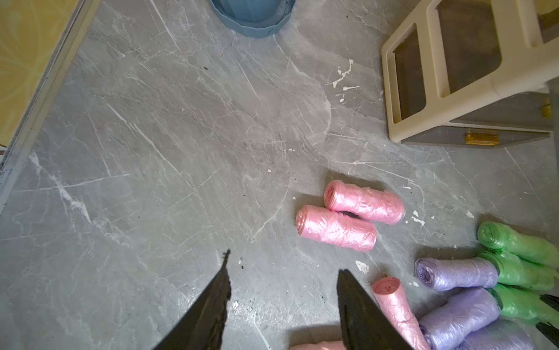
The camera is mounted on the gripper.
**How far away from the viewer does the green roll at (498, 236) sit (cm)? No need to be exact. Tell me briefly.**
Roughly 29 cm.

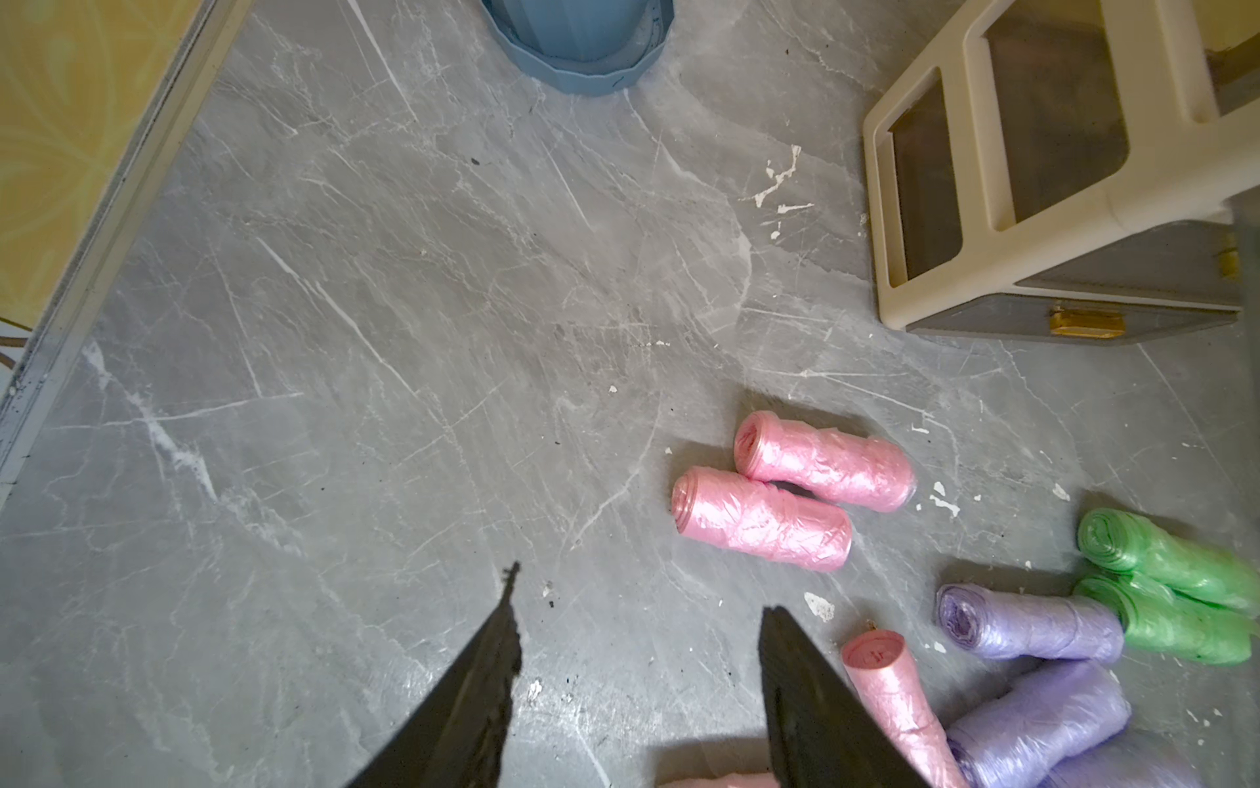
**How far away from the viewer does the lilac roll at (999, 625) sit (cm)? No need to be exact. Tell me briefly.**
Roughly 26 cm.

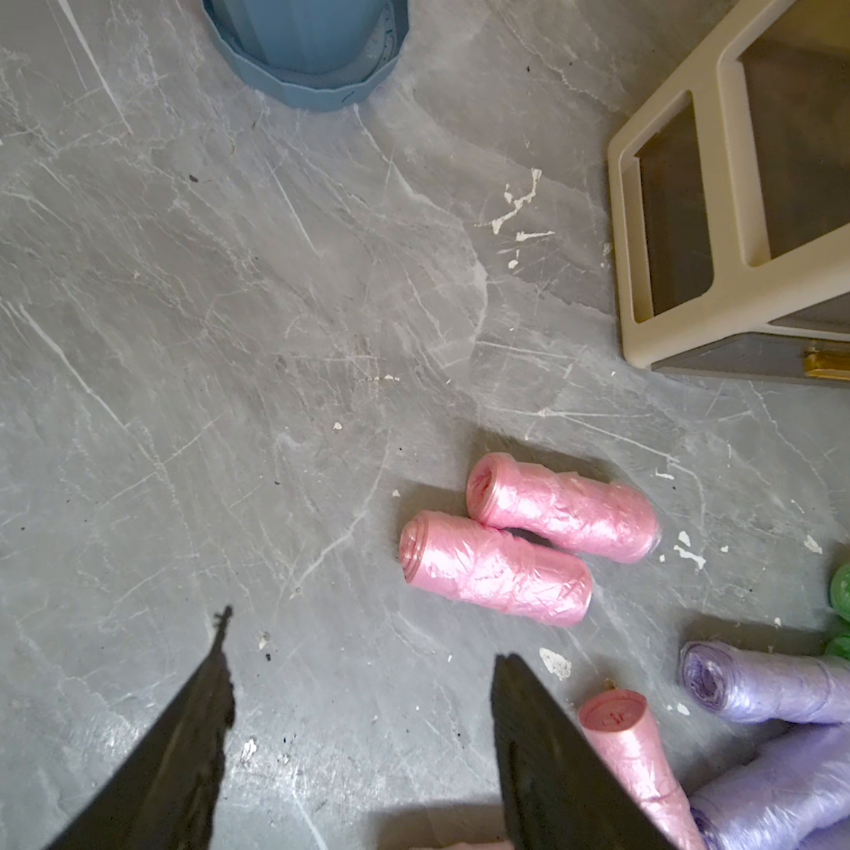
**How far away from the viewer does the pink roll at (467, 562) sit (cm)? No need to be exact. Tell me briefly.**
Roughly 24 cm.

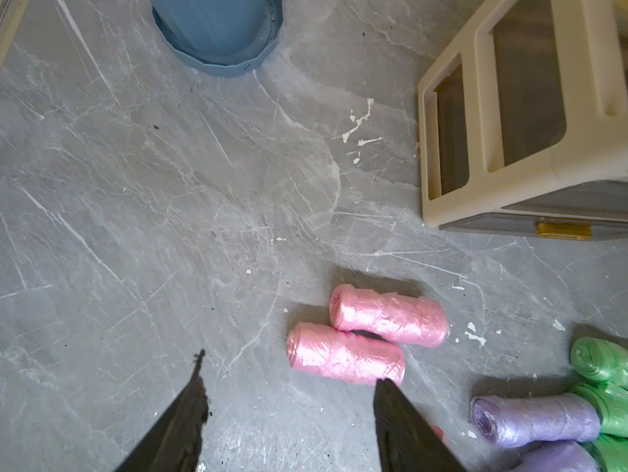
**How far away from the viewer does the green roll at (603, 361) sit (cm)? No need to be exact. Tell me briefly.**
Roughly 27 cm.

